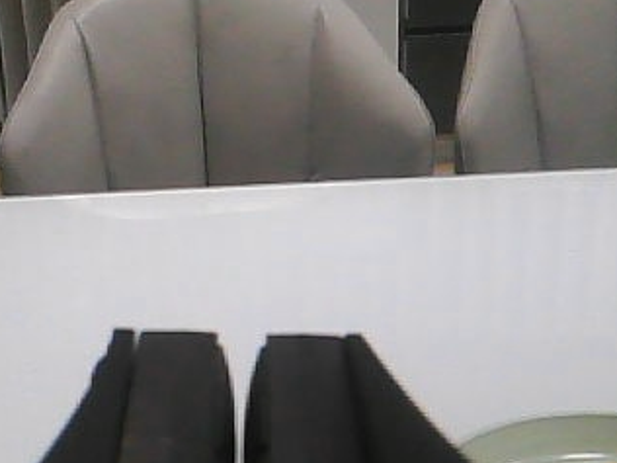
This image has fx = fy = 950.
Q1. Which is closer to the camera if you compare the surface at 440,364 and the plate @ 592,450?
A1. plate @ 592,450

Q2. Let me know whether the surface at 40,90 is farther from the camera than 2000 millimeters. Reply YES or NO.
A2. NO.

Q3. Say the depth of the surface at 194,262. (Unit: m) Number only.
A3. 0.711

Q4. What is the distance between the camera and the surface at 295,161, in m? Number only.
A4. 1.146

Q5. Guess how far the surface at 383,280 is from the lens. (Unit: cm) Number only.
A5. 67.8

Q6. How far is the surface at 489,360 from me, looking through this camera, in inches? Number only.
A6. 22.4

